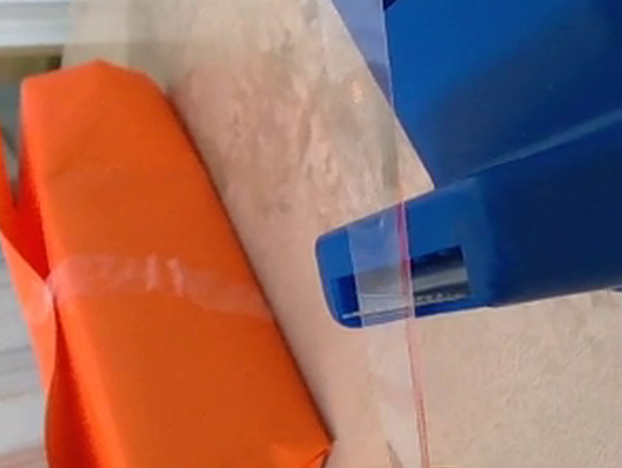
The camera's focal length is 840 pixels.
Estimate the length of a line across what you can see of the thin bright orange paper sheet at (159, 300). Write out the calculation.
Real span: about 8.7 cm
Edge pixels: (37, 356), (247, 261)
Apparent span = sqrt((247 - 37)^2 + (356 - 261)^2) = 230 px
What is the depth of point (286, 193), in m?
0.299
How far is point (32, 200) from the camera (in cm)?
34.2
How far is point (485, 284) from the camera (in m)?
0.082
